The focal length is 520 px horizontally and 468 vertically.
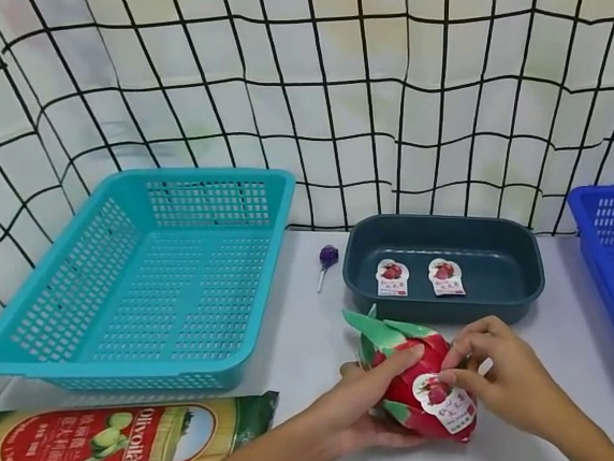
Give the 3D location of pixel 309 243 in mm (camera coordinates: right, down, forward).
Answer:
(5, 20, 751)

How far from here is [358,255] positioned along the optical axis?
69.1cm

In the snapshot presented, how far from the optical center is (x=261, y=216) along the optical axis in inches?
30.84

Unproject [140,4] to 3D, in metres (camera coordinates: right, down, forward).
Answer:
(-0.176, -0.270, 0.596)

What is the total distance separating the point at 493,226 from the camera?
69.4 centimetres

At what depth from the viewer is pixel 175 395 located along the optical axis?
59.6 centimetres

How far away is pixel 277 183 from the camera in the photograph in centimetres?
73.9

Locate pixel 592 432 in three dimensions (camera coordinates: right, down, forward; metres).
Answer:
(0.218, 0.173, 0.375)

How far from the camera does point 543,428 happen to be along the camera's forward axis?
1.267 ft

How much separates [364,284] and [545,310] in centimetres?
23.3

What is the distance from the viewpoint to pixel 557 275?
66.5 centimetres

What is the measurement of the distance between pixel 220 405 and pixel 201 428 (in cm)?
3.3

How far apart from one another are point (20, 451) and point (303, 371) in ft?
0.884

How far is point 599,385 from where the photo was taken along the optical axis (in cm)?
53.6

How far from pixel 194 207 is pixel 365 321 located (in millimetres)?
349

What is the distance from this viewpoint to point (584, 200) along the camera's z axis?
0.632 meters
